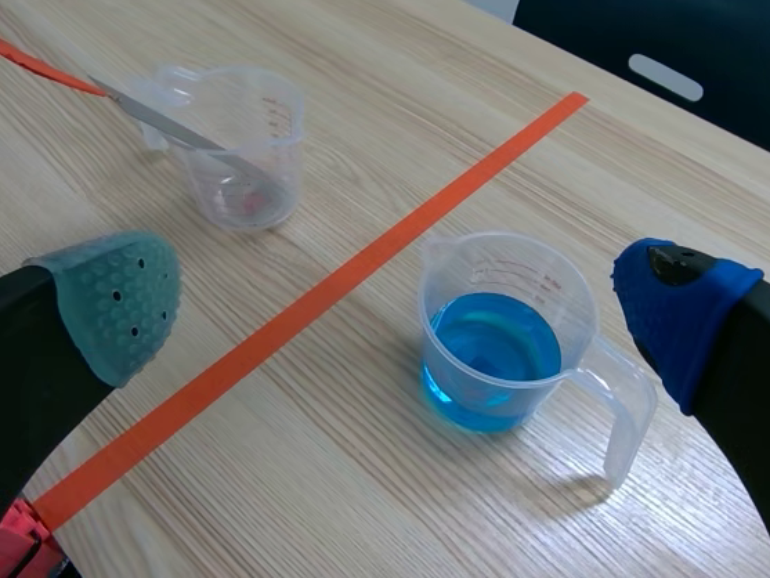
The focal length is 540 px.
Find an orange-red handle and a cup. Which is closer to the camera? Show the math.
Orange-red handle: at (7, 51), depth ≈ 23.9 cm
Cup: at (509, 314), depth ≈ 33.6 cm
Depths: 23.9 < 33.6
Answer: orange-red handle
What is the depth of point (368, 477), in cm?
29.8
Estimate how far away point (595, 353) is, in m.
0.27
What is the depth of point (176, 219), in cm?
39.7
